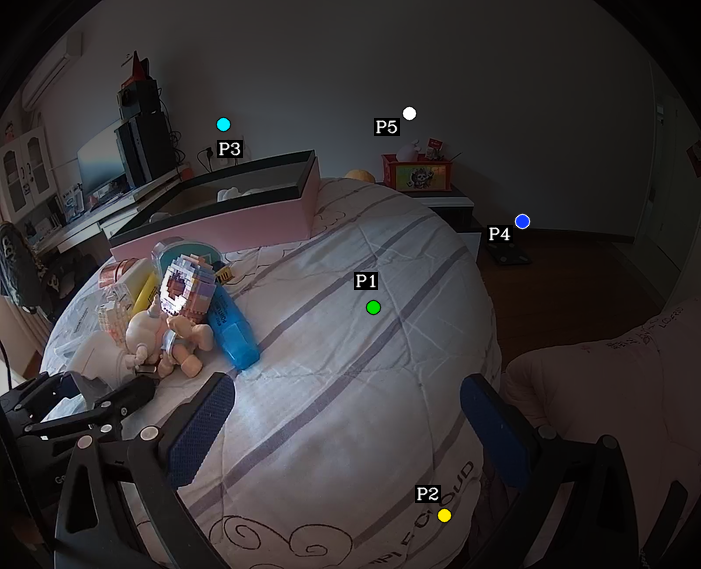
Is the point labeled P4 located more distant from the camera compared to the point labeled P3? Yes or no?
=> Yes.
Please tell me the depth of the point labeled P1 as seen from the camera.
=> 186mm.
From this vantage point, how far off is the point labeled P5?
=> 1150mm.
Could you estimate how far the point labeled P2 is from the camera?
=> 95mm.
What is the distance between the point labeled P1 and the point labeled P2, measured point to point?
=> 140mm.
